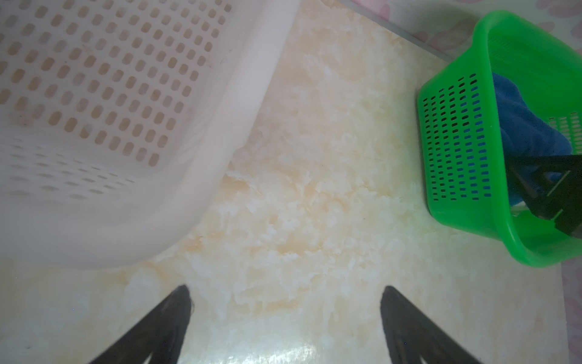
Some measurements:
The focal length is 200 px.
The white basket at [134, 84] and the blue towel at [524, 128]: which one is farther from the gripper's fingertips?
The blue towel.
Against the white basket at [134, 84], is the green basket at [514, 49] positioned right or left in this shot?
Right.
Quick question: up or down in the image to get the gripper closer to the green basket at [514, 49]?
Up.
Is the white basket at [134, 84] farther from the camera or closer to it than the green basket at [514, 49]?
Closer.
